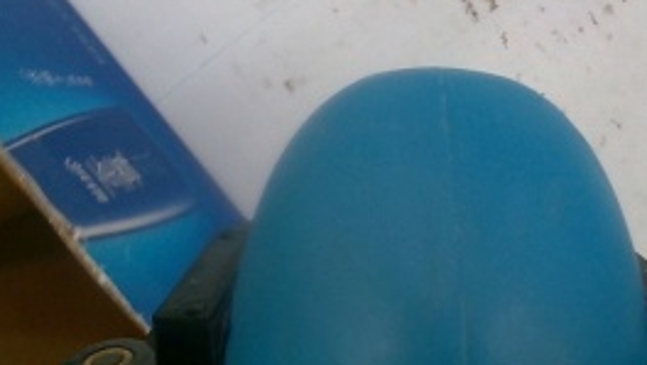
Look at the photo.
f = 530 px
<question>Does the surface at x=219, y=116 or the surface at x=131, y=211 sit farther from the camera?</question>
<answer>the surface at x=219, y=116</answer>
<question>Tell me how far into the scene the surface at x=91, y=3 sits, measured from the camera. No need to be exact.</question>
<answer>34 centimetres</answer>
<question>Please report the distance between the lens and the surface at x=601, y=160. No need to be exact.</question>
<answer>33 centimetres</answer>
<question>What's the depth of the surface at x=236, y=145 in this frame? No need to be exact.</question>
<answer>35 centimetres</answer>
